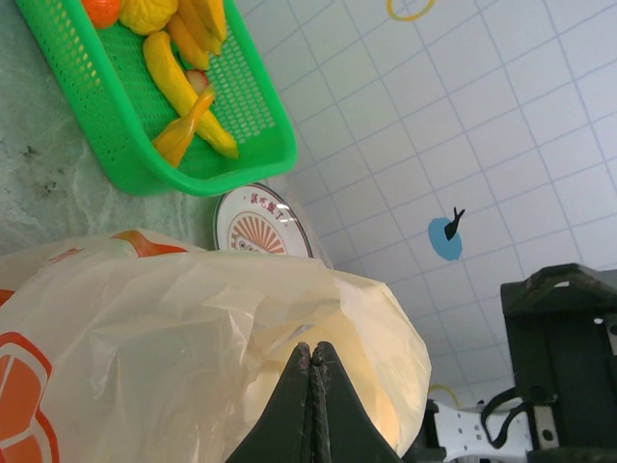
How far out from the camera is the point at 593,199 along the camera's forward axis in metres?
0.567

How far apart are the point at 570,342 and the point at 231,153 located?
420mm

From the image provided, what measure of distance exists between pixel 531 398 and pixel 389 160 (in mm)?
497

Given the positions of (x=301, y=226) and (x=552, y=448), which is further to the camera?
(x=301, y=226)

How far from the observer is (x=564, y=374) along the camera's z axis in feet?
0.712

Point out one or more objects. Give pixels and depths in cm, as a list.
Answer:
- plate (260, 224): 53.6 cm
- basket (106, 134): 33.1 cm

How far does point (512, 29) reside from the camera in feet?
1.759

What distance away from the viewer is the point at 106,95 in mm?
289

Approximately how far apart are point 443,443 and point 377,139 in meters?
0.465

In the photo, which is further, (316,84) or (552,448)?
(316,84)

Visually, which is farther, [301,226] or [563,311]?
[301,226]

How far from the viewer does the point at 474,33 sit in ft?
1.819

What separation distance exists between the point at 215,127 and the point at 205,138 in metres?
0.019

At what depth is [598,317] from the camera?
8.64 inches

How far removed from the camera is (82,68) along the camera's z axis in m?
0.316

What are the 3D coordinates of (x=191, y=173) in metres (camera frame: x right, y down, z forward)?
(-0.140, -0.072, 0.455)

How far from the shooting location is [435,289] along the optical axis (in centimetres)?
70.6

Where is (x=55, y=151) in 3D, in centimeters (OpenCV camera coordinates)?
(-22.4, -7.2, 33.2)
